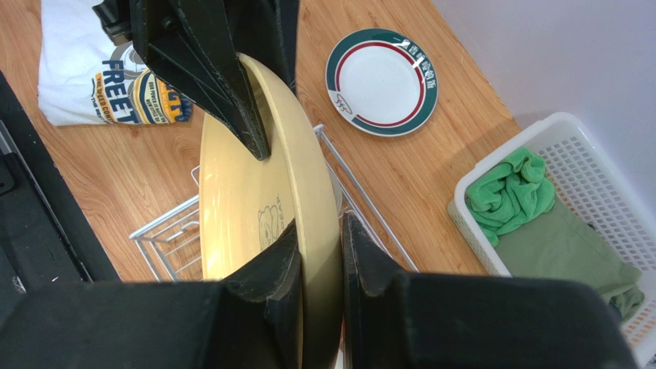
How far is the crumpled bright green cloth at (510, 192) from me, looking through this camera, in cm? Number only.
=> 50.9
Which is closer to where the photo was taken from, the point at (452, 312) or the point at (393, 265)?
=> point at (452, 312)
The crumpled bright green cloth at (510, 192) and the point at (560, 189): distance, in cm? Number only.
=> 15.2
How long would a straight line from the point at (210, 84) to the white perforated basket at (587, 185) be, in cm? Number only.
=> 62.2
